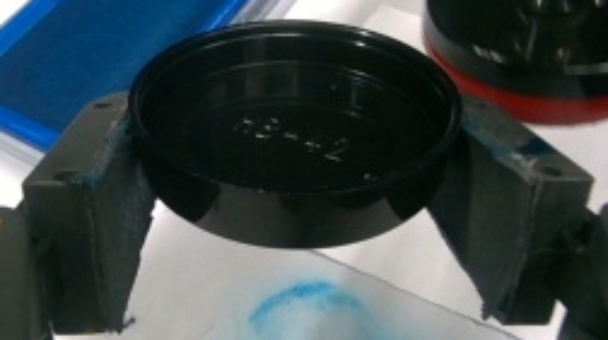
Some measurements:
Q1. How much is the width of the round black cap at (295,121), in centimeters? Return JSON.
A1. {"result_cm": 4.6}

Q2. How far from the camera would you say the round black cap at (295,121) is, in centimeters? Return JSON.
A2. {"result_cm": 9.3}

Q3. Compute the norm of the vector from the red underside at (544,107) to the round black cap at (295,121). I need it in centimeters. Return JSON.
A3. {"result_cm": 5.1}

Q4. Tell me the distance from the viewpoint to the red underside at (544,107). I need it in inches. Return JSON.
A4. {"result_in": 4.0}

